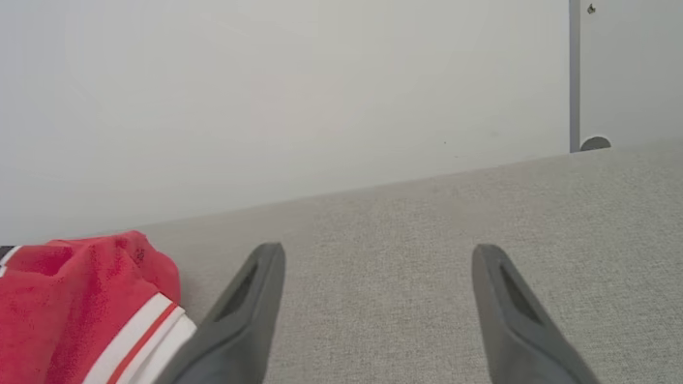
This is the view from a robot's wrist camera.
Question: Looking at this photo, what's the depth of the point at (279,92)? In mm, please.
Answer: Depth: 623mm.

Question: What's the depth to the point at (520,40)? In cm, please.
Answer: Looks like 57.3cm.

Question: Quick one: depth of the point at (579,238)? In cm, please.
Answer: The point at (579,238) sits about 32.1cm away.

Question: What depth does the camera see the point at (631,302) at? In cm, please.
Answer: The point at (631,302) sits about 26.3cm away.

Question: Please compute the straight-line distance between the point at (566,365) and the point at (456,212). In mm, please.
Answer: That's roughly 315mm.

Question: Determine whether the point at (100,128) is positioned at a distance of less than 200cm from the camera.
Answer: Yes.

